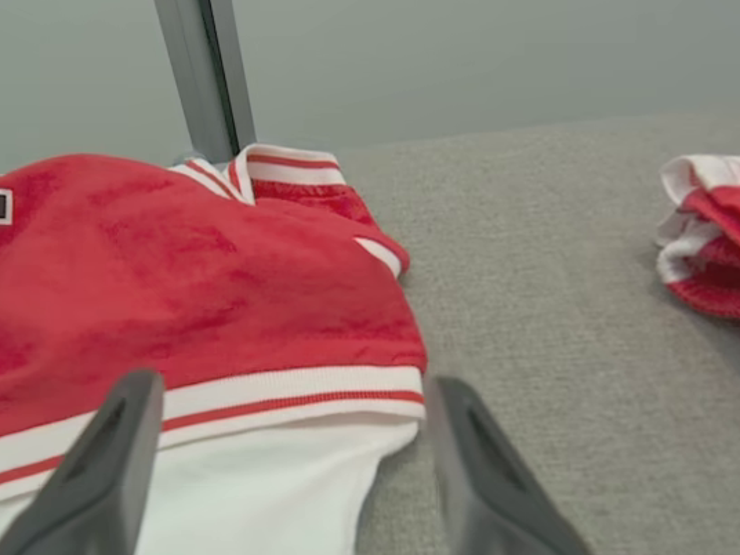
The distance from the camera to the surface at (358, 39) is 61.5 cm.
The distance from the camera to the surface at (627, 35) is 62.0 cm.
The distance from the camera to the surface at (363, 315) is 19.8 cm.
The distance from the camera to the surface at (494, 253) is 26.7 cm.
